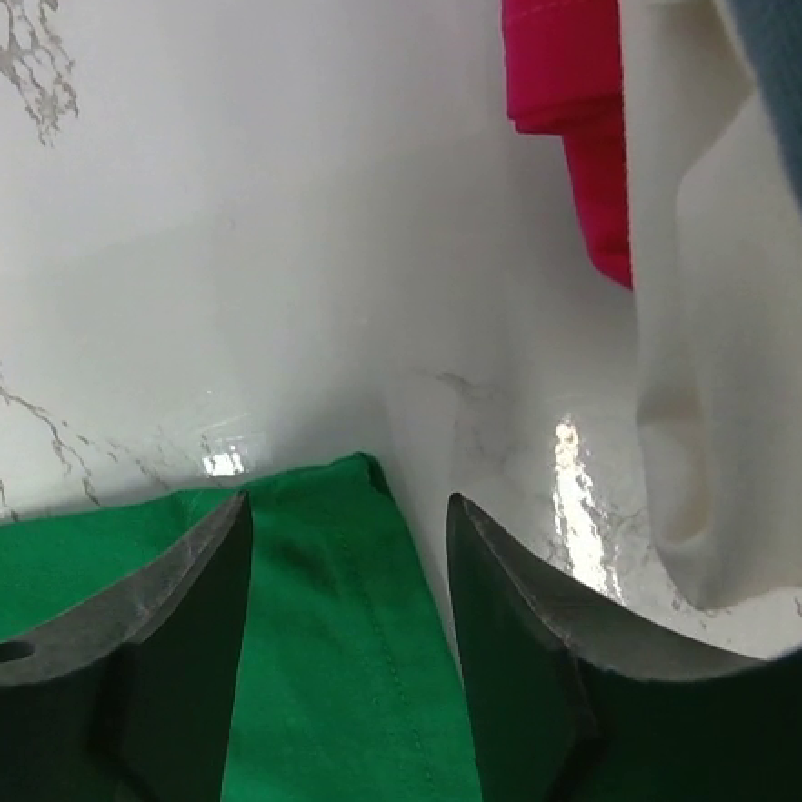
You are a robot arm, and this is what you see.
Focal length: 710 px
(1) How far is the fingertip position from the green cloth at (350, 757)?
Solution: Around 66 mm
